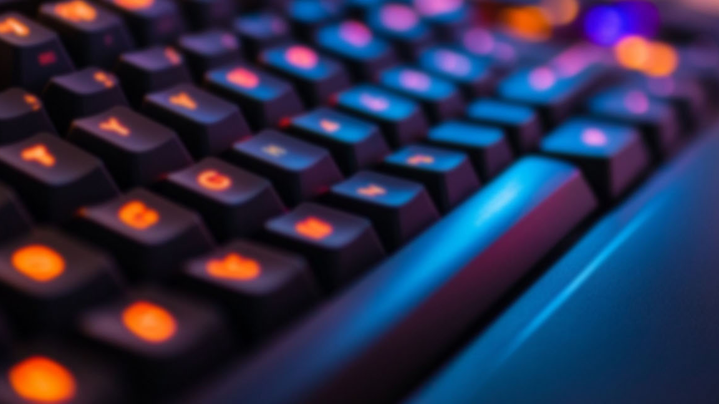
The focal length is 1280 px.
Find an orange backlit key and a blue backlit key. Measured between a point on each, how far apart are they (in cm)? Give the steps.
Orange backlit key: pixel (254, 284), depth ≈ 16.0 cm
Blue backlit key: pixel (287, 164), depth ≈ 18.5 cm
Offset across the image ≈ 1.5 cm
Depth offset = 18.5 - 16.0 = 2.5 cm
Straight-line distance = √(offset across the image² + depth offset²) = √(1.5² + 2.5²) = 2.9 cm
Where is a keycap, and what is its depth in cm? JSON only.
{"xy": [45, 278], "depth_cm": 15.3}
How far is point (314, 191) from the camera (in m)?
0.188
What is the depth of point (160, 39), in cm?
21.0
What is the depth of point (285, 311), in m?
0.161
